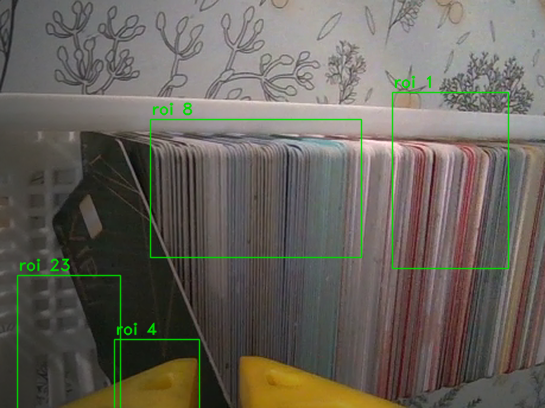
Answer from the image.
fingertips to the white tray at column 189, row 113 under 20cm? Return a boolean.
True
